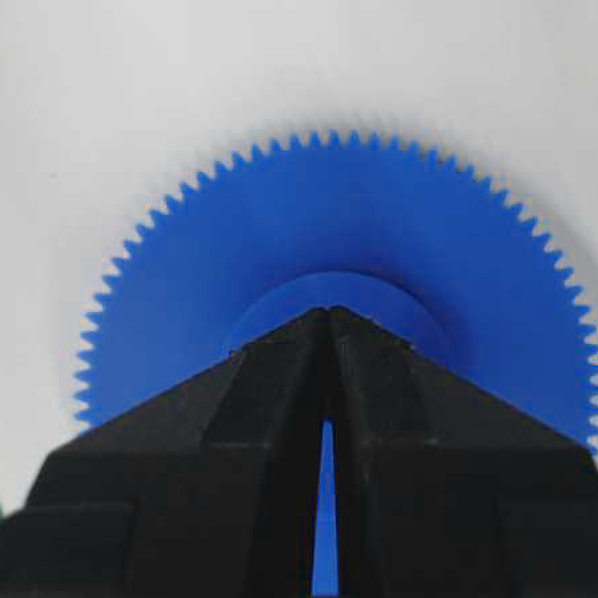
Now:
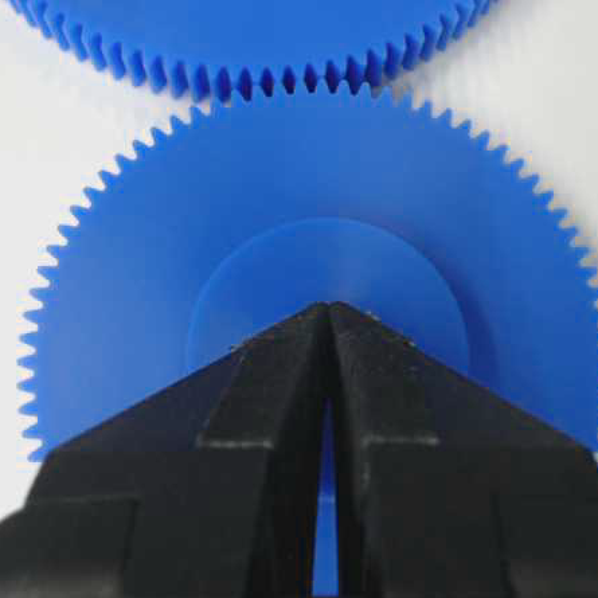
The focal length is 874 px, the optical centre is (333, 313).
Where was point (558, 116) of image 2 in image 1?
out of view
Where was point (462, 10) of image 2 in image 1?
out of view
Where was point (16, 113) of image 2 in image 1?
out of view
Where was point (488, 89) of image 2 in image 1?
out of view
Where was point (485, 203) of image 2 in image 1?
out of view
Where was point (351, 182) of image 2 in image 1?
out of view
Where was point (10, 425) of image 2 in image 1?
out of view
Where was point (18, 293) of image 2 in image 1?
out of view
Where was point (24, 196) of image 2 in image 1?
out of view
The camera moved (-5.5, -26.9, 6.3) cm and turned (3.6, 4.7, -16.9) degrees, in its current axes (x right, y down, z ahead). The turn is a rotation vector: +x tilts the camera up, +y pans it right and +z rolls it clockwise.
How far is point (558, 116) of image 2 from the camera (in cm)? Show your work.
Match in image 1: out of view, so can't triangulate
Estimated depth ≈ 20.9 cm
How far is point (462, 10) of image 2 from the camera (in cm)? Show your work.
Match in image 1: out of view, so can't triangulate
Estimated depth ≈ 19.4 cm
